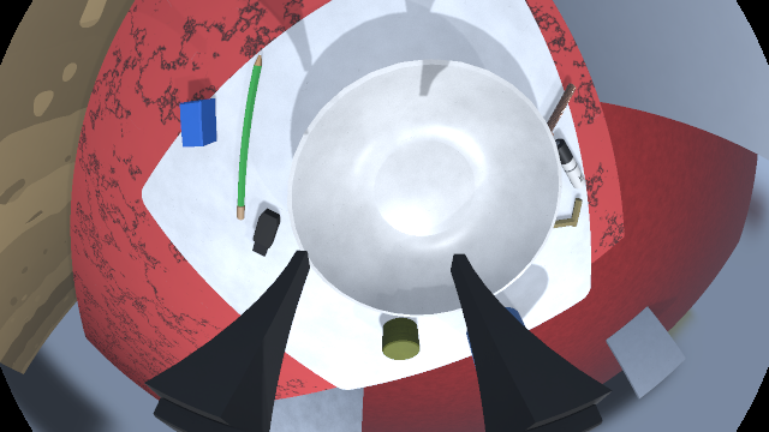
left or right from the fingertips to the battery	Right.
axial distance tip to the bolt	93 millimeters.
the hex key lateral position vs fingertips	Right by 190 millimeters.
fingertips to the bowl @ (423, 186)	104 millimeters.
